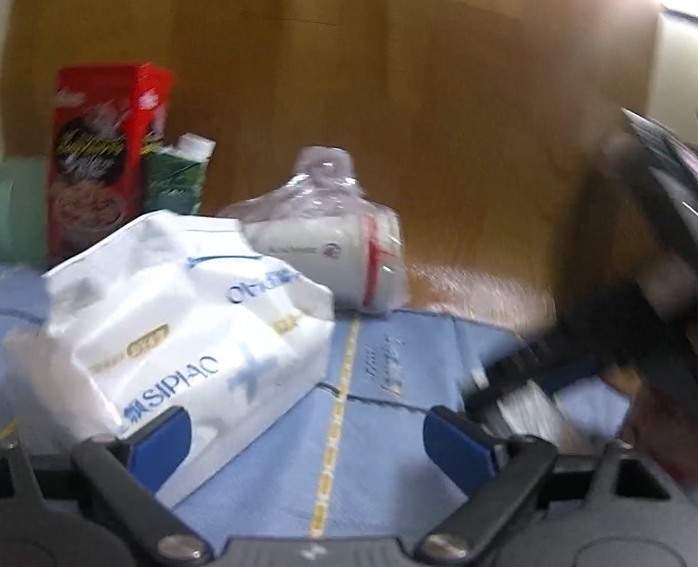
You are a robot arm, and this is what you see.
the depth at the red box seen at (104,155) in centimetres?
31.1 centimeters

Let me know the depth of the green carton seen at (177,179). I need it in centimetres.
33.0 centimeters

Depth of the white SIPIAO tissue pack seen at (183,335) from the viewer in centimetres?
16.3 centimeters

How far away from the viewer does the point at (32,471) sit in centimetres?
7.0 centimeters

